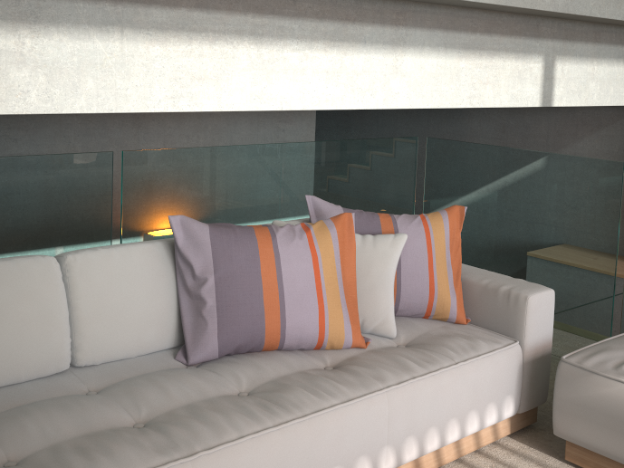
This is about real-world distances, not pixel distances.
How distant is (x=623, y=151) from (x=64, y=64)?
4728 mm

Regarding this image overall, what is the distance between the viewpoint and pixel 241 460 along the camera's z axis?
2.28 metres

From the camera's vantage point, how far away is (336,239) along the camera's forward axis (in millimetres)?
2995

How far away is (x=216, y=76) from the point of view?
3416 millimetres

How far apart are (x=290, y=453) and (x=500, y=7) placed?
115 inches

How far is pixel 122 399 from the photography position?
2493 mm

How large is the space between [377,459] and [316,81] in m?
1.85

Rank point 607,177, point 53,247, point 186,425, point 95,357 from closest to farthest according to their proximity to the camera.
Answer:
point 186,425
point 95,357
point 53,247
point 607,177

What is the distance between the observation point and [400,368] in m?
2.81

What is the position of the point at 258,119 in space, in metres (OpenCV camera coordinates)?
(-0.38, -0.83, 5.70)

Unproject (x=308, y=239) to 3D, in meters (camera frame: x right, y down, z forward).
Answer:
(-0.01, 0.02, 2.93)

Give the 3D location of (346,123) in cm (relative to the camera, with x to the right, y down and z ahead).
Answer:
(37, -119, 856)

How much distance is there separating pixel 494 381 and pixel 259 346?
2.93 feet

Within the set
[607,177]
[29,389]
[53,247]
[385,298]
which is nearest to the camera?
[29,389]

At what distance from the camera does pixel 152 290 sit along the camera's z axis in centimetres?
287

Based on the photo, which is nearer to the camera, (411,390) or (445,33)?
(411,390)

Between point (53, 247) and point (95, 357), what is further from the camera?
point (53, 247)

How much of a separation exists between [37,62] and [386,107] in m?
1.89

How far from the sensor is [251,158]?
4.27 metres

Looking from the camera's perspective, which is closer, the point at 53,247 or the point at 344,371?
the point at 344,371

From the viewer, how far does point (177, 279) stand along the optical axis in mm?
2927

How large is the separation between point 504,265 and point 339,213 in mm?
1824

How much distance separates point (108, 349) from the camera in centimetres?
275
